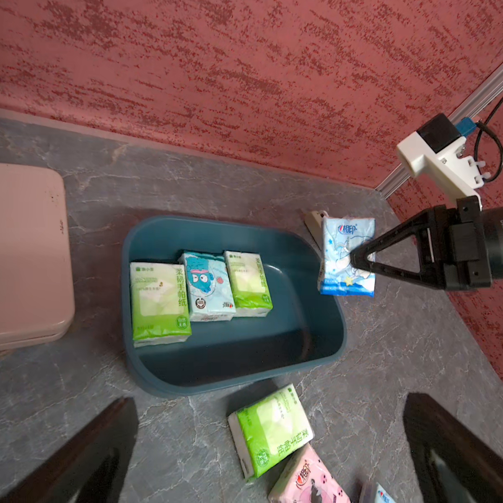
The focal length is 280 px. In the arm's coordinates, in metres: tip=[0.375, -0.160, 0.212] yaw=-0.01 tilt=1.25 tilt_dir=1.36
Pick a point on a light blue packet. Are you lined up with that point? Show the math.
Light blue packet: pixel (340, 237)
Going straight down, the gripper lands at: (142, 473)
Offset right in the image ≈ 0.109 m
Offset up in the image ≈ 0.169 m
Image right, in the arm's axes = (cos(yaw), sin(yaw)) = (cos(-0.01), sin(-0.01)) = (1.000, -0.010)
Image up, in the arm's axes = (-sin(yaw), cos(yaw)) = (0.010, 1.000)
Move = offset right × image right + offset up × image up = 0.109 × (1.000, -0.010) + 0.169 × (0.010, 1.000) = (0.111, 0.168) m
New position = tip + move = (0.375, -0.160) + (0.111, 0.168) = (0.486, 0.008) m
Distance to move = √(0.111² + 0.168²) = 0.201 m
Lined up (within 0.02 m)? 0.201 ≥ 0.02, so no
